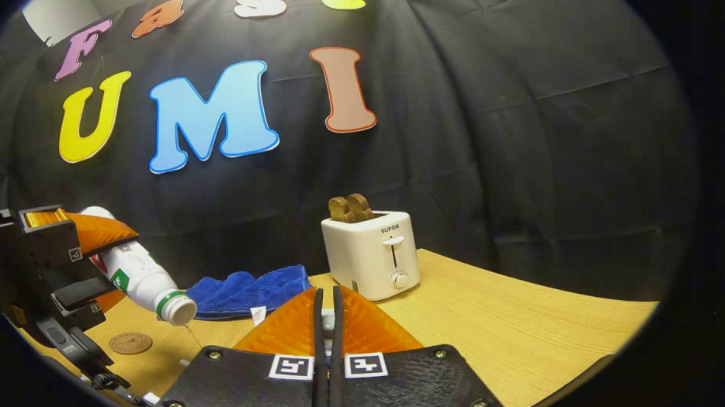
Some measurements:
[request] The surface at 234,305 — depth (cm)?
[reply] Approximately 33.2 cm
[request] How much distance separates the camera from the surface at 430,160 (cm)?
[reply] Approximately 61.1 cm
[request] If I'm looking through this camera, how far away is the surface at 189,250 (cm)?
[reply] Approximately 45.4 cm
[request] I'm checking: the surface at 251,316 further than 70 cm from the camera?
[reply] Nope
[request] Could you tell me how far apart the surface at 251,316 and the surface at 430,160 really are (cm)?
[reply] Approximately 55.1 cm
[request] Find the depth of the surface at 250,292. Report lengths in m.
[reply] Approximately 0.373 m
